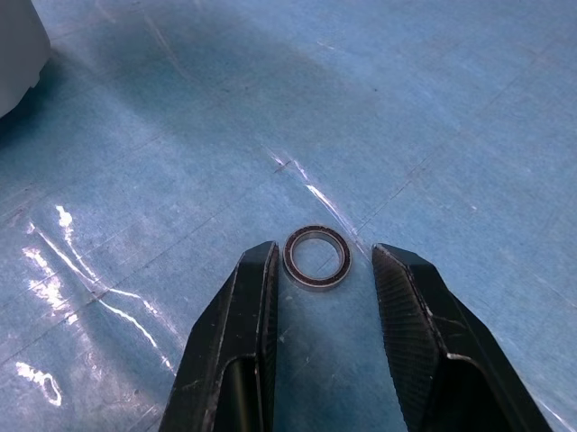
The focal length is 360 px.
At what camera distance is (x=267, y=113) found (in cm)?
14.2

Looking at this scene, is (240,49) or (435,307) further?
(240,49)

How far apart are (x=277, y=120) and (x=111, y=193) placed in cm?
6.7

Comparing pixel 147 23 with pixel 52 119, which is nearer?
pixel 52 119

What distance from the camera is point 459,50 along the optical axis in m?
0.183

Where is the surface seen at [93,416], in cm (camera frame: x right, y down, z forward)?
(-4.5, 4.6, 8.2)

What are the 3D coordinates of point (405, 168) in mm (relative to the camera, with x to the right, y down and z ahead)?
(45, -19, 133)

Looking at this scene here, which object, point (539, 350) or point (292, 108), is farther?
point (292, 108)

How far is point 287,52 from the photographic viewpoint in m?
0.166

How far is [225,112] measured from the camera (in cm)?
14.1

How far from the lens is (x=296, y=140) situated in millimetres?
135

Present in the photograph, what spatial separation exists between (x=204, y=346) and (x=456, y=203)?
103 mm

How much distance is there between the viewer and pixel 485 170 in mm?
138

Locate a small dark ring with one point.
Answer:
(317, 256)

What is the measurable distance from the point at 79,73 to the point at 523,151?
18.6cm

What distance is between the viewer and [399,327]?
0.252 ft

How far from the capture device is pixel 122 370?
3.46 inches

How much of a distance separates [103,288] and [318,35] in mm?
152
